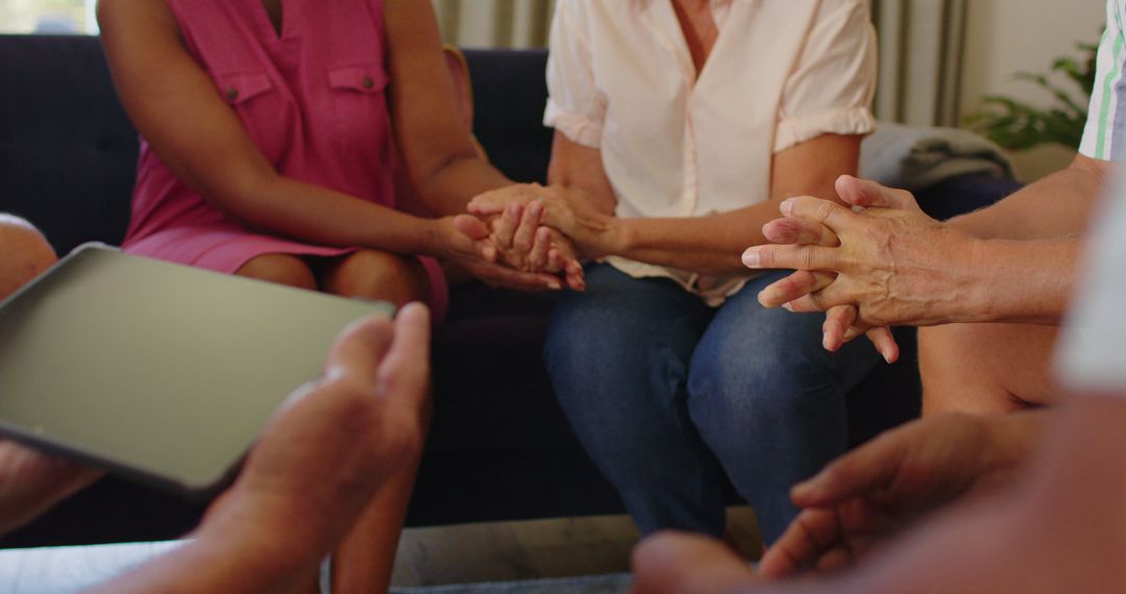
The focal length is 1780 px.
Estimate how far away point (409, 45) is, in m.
2.590
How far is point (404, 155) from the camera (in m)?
2.597
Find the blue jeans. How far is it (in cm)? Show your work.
Position in the image: (699, 397)
Edges: (547, 345), (845, 444)
Size in pixels = sqrt((845 - 547)**2 + (444 - 345)**2) = 314 px
Real size ~ 41.0 cm
Distance = focal length * real size / size in pixels = 1780 * 41.0 / 314 = 232.4 cm
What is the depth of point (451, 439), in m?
2.473
